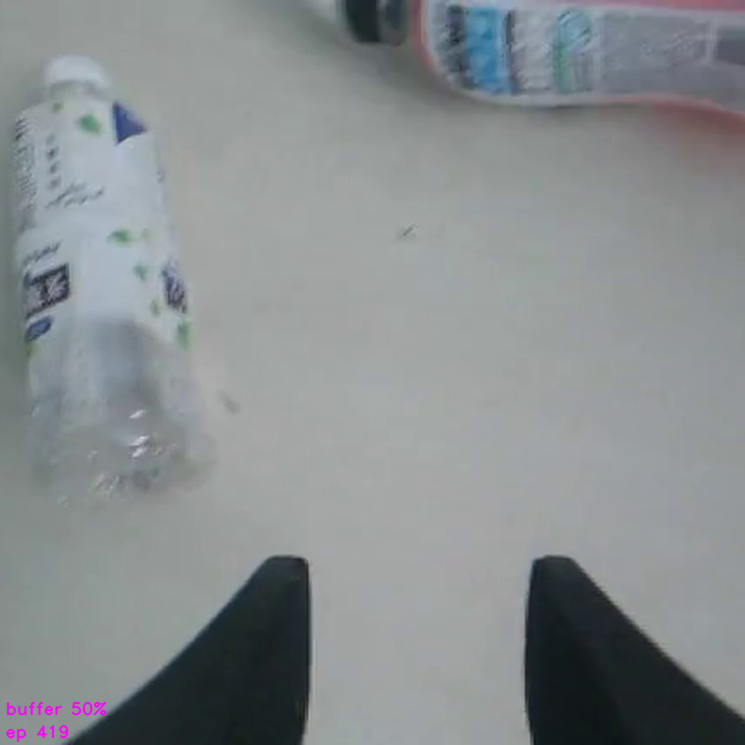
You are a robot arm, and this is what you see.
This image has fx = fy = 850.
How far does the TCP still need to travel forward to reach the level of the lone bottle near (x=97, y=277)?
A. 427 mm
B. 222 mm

B

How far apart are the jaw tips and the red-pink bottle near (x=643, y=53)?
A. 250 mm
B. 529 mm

A

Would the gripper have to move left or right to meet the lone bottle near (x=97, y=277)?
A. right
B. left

B

